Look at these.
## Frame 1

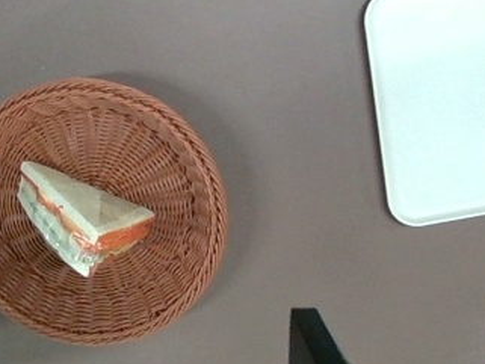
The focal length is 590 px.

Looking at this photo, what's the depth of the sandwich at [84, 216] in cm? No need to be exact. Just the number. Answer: 54
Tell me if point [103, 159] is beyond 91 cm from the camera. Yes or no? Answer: No
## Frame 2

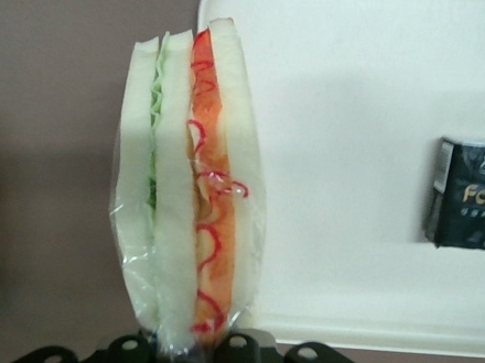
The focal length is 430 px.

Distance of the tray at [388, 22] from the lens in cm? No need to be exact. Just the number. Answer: 28
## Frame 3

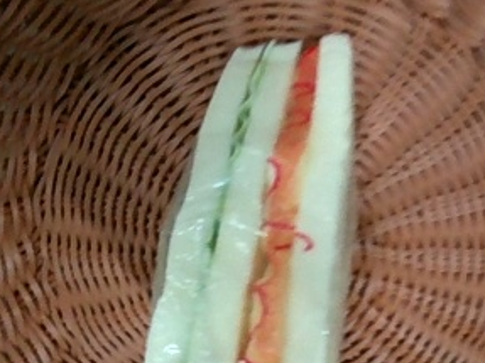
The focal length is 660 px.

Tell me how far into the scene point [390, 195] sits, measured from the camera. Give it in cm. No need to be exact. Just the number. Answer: 26
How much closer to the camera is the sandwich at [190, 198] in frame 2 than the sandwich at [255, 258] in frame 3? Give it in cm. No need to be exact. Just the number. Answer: 6
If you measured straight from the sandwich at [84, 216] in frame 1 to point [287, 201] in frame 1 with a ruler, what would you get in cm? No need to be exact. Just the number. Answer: 23
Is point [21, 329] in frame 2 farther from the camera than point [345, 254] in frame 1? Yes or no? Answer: No
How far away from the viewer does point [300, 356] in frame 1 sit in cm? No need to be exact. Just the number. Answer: 14
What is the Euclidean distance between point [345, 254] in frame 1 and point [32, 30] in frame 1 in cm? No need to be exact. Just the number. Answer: 43
